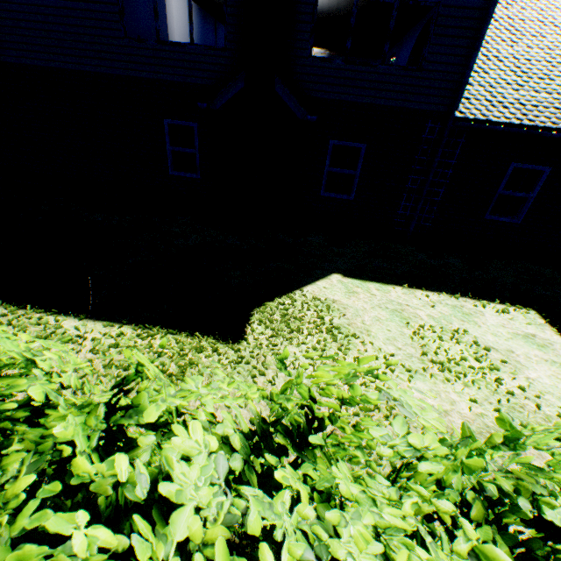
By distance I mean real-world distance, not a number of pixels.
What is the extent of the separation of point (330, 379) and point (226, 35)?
9006 mm

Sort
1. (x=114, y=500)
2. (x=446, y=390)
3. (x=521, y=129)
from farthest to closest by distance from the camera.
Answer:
1. (x=521, y=129)
2. (x=446, y=390)
3. (x=114, y=500)

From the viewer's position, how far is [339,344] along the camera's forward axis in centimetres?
484

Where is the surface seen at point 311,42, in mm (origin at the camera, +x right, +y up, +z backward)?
(782, 5979, -7047)

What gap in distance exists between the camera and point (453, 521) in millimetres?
1278

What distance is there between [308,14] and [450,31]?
11.0 ft

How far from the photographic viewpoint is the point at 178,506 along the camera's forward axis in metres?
1.14

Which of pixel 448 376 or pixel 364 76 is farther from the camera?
pixel 364 76

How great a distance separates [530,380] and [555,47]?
957 centimetres

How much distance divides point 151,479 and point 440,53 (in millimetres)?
9511

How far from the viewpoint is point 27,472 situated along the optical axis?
1029 millimetres

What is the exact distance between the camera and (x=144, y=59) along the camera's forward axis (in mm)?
7723

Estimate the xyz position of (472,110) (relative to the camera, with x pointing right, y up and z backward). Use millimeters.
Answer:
(4918, 4378, -7203)

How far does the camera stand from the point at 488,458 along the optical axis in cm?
138

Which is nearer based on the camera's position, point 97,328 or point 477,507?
point 477,507

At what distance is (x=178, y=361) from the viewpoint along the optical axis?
4.17m

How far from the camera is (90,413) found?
1.24 metres

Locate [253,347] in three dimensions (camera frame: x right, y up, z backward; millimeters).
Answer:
(-433, -1085, -4539)

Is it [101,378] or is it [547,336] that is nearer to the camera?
[101,378]

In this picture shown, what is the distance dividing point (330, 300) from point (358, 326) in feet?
2.90

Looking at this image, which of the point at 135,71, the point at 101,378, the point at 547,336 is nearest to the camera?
the point at 101,378

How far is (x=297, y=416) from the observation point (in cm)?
170

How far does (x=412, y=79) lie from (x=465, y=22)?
1.40 m
